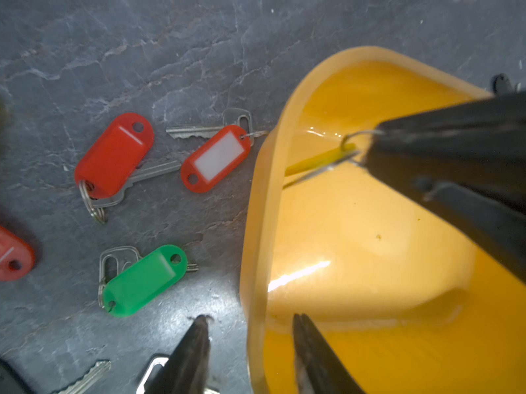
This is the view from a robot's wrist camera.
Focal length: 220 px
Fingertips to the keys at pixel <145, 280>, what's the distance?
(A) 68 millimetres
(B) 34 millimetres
A

